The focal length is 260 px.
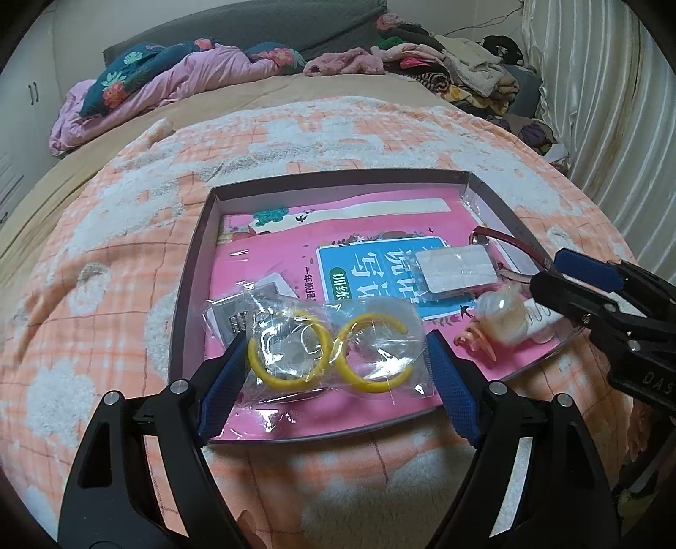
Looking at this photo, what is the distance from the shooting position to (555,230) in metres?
0.266

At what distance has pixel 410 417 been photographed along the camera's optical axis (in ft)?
0.356

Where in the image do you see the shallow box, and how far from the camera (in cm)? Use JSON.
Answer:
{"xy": [192, 270], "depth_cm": 17.2}

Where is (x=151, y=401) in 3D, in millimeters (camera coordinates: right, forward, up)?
(-60, 60, -43)

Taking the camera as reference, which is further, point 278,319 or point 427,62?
point 427,62

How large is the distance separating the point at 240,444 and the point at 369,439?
0.075m

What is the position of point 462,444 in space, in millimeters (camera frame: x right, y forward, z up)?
(82, 128, -115)

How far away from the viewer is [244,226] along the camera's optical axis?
0.246 metres

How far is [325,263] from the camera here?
8.36 inches

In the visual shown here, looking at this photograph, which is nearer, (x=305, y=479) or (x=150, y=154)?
(x=305, y=479)

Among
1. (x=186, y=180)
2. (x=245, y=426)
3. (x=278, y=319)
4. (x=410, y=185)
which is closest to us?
(x=278, y=319)

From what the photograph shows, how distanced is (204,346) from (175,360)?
0.125 feet

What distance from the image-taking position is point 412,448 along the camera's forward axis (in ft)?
0.417

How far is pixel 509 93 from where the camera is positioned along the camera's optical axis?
3.649ft

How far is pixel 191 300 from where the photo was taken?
0.160 m

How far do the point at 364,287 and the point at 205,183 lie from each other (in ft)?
0.838

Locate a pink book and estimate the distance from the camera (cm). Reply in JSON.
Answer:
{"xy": [271, 254], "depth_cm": 22.1}

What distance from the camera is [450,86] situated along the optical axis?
1.159 metres

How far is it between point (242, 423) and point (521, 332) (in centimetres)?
19.3
